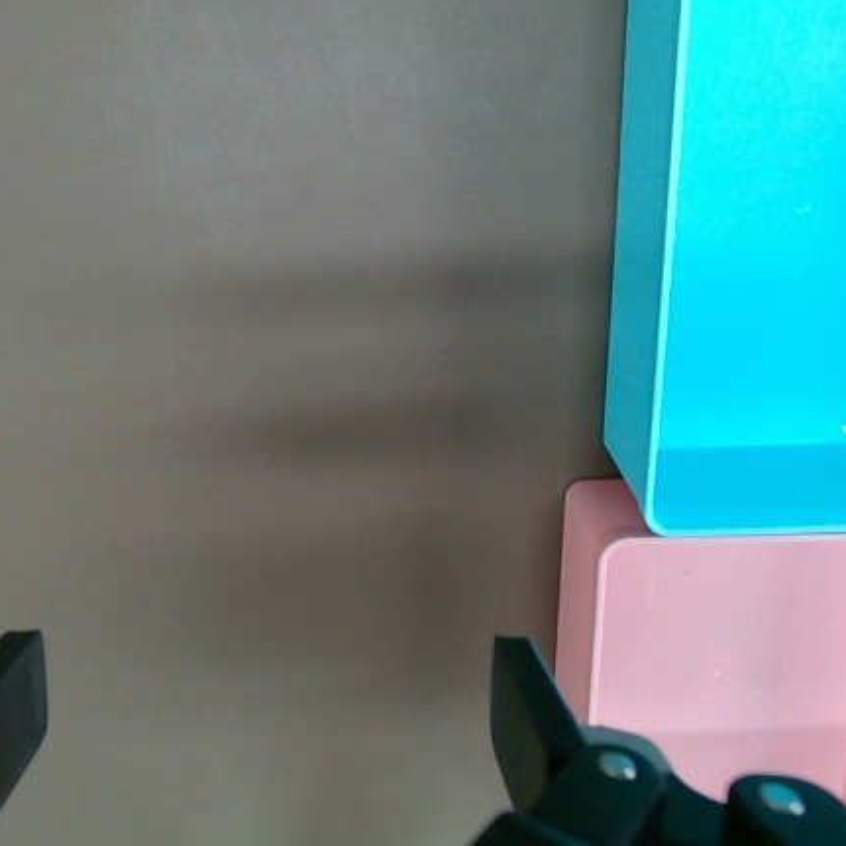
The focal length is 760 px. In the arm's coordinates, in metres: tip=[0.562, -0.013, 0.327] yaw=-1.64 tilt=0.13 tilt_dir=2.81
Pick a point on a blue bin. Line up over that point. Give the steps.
Blue bin: pixel (778, 393)
Where the gripper would land: (322, 346)
Offset right in the picture ≈ 0.292 m
Offset up in the picture ≈ -0.033 m
Picture right, in the arm's axes = (cos(yaw), sin(yaw)) = (cos(-1.64), sin(-1.64)) = (-0.069, -0.998)
Picture up, in the arm's axes = (-sin(yaw), cos(yaw)) = (0.998, -0.069)
Move = offset right * picture right + offset up * picture up = 0.292 * (-0.069, -0.998) + (-0.033) * (0.998, -0.069) = (-0.053, -0.289) m
Target = tip + move = (0.562, -0.013) + (-0.053, -0.289) = (0.509, -0.302) m
Length of the move = sqrt((-0.053)^2 + (-0.289)^2) = 0.294 m
Lined up before the move (within 0.02 m)? 0.294 >= 0.02, so no
